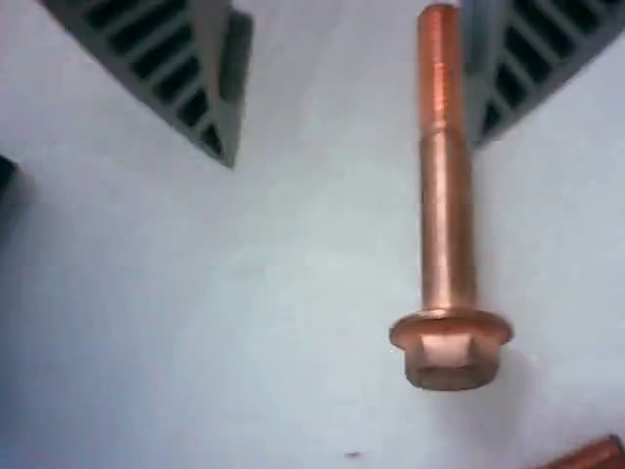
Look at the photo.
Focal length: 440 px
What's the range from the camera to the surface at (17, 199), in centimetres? 16.4 centimetres.
